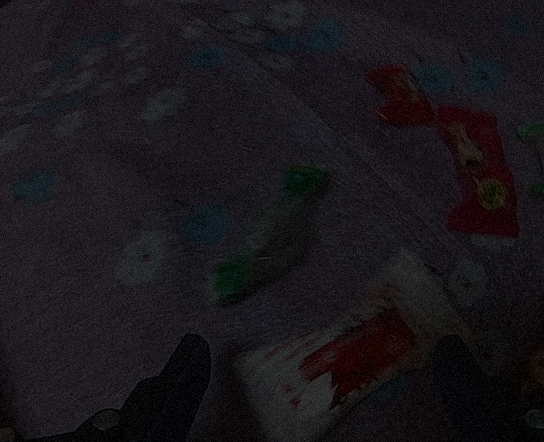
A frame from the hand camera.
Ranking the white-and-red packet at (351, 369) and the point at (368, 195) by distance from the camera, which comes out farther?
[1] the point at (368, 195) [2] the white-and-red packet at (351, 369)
1
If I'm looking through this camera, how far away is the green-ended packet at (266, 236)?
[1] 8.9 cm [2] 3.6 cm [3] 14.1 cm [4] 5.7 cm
3
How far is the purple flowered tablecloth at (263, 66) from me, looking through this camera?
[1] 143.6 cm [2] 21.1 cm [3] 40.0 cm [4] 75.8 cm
2
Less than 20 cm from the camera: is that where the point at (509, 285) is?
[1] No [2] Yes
2
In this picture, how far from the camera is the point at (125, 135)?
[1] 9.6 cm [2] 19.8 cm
2
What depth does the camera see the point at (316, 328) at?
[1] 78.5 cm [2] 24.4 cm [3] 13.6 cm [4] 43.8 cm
3
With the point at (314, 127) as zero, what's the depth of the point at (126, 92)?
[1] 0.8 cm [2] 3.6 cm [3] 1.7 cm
2
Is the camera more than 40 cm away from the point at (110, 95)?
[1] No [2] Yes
1
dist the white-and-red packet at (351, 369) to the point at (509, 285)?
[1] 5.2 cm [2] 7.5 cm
2
